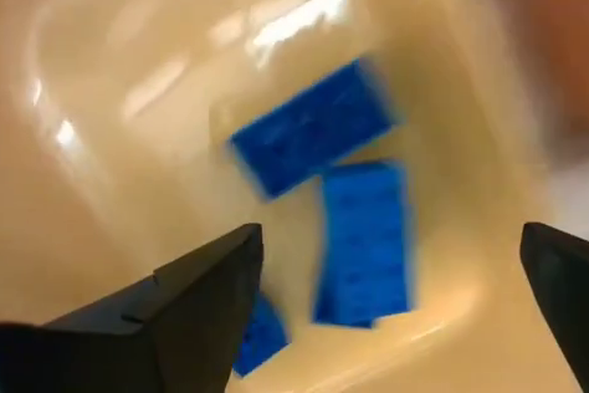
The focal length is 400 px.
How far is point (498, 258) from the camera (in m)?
0.222
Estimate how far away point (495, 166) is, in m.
0.205
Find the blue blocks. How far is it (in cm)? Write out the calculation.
Position in the image: (363, 240)
Opposite edges: (323, 244), (409, 244)
Span in pixels = 409 - 323 = 86 px
Physical span ≈ 3.5 cm
Distance from the camera = focal length · physical span / span in pixels = 400 · 3.5 / 86 = 16.3 cm
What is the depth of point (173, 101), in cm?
17.2
